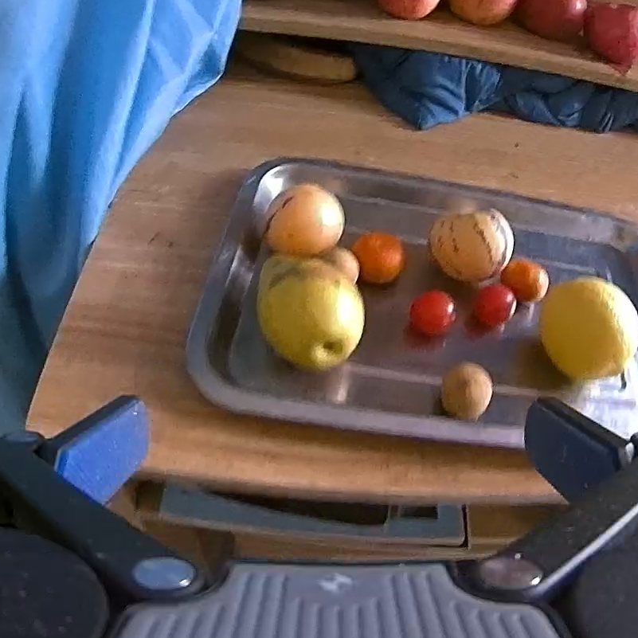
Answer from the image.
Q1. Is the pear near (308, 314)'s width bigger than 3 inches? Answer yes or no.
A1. No

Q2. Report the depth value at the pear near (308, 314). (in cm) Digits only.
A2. 28.0

